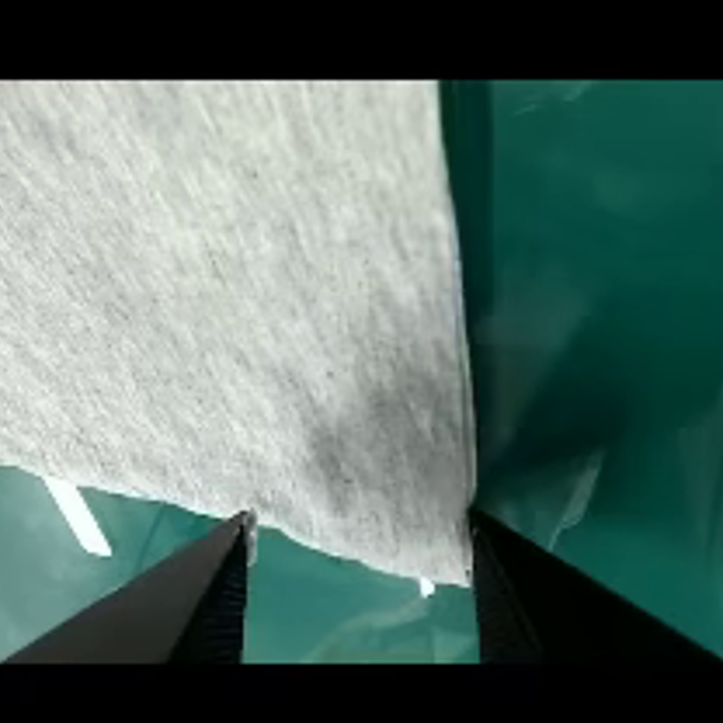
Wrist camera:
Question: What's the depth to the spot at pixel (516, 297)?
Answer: 14.6cm

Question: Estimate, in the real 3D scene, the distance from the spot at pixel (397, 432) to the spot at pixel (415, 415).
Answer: 0.7cm

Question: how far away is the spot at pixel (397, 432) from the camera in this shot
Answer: 17.4cm

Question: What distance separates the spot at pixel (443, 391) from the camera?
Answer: 16.3cm

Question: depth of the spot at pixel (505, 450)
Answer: 16.8cm

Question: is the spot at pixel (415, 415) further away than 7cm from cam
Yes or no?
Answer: yes

